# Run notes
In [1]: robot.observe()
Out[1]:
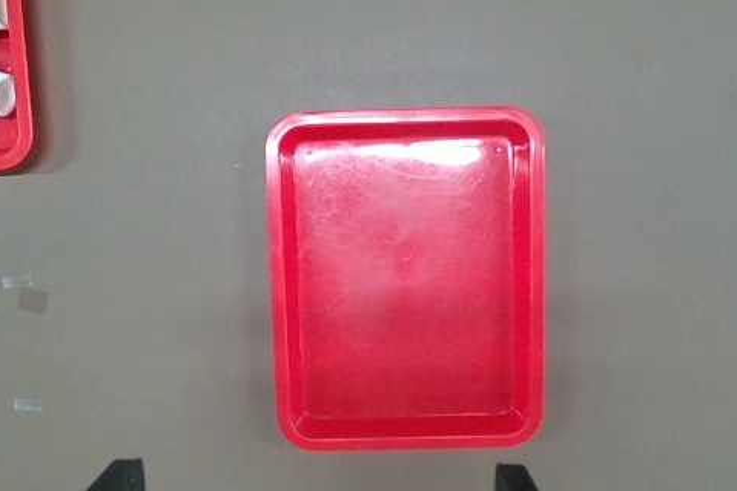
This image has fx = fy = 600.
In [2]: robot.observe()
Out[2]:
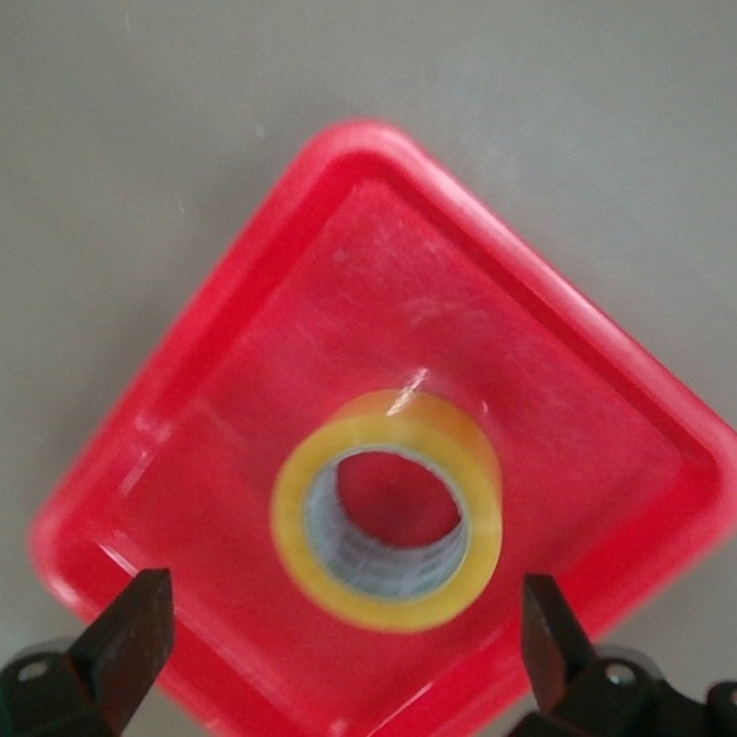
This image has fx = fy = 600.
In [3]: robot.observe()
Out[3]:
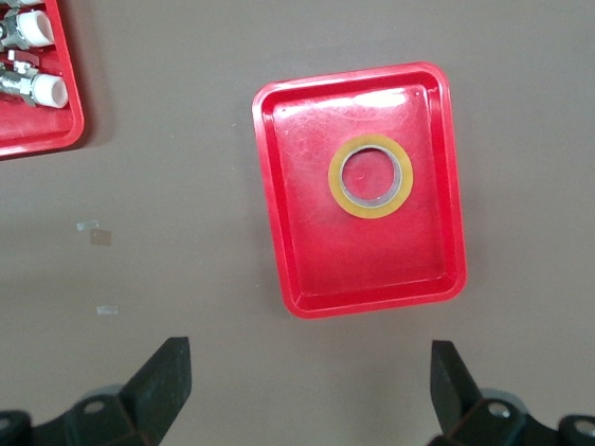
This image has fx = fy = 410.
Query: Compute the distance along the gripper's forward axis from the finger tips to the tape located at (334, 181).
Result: 39.4 cm
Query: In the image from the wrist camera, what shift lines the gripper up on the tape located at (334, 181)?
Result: 0.5 cm to the right and 4.0 cm up
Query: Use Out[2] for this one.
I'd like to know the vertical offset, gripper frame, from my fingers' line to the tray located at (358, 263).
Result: 9.8 cm up
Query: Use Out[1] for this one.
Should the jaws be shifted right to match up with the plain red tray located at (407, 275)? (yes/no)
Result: yes
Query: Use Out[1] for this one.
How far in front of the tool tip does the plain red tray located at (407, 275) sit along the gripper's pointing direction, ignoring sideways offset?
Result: 43.8 cm
